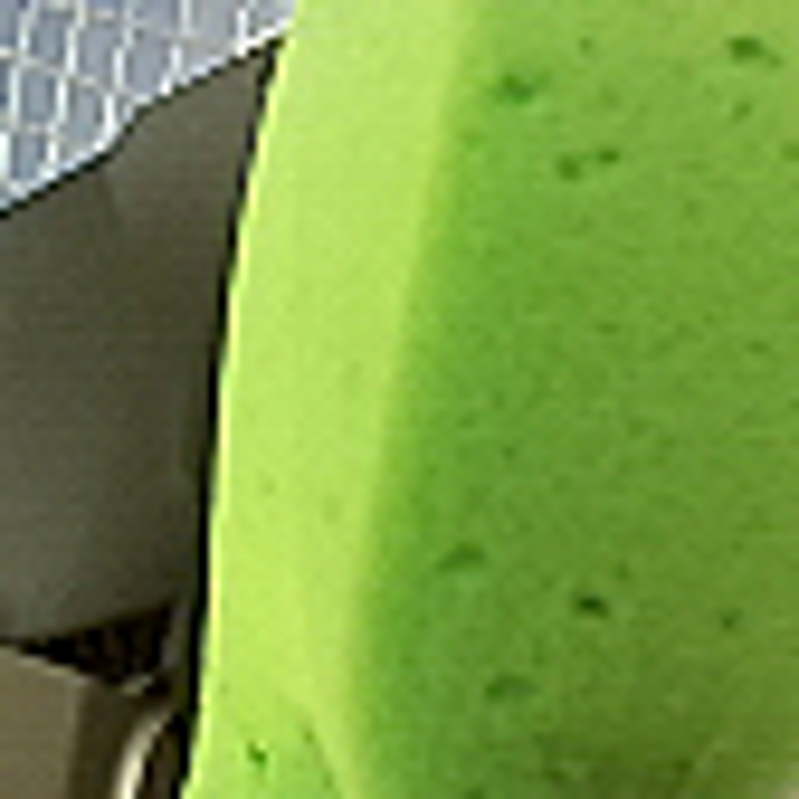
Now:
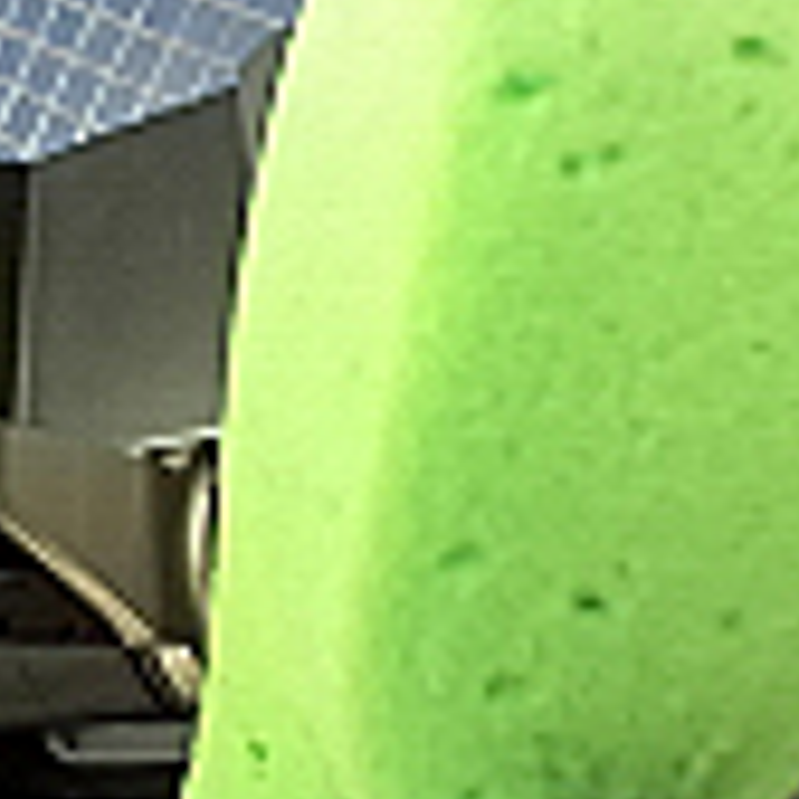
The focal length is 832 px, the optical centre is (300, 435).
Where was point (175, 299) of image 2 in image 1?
[100, 434]
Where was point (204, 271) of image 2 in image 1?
[124, 399]
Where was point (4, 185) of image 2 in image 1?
out of view
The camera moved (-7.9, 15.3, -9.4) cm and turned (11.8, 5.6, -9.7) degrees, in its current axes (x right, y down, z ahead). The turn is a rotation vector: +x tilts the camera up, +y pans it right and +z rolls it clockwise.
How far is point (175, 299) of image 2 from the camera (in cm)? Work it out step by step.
In image 1: (100, 434)
Lens distortion: small
Corrected for the turn = (100, 434) rotated by (-11.8, -5.6, 9.7) degrees = (-4, 567)
Parallax in y = 567 - 299 = 268 px
Pixels from centre = 567 - 435 = 132 px
Depth = (focal length * move down - pixels from centre * move ahead) / parallax = (832 * 15.3 - 132 * (-9.4)) / 268 = (12729.6 - (-1240.8)) / 268 = 13970.4 / 268 = 52.1 cm
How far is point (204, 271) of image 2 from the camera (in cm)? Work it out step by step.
In image 1: (124, 399)
Lens distortion: small
Corrected for the turn = (124, 399) rotated by (-11.8, -5.6, 9.7) degrees = (29, 535)
Parallax in y = 535 - 271 = 264 px
Pixels from centre = 535 - 435 = 100 px
Depth = (focal length * move down - pixels from centre * move ahead) / parallax = (832 * 15.3 - 100 * (-9.4)) / 264 = (12729.6 - (-940)) / 264 = 13669.6 / 264 = 51.8 cm
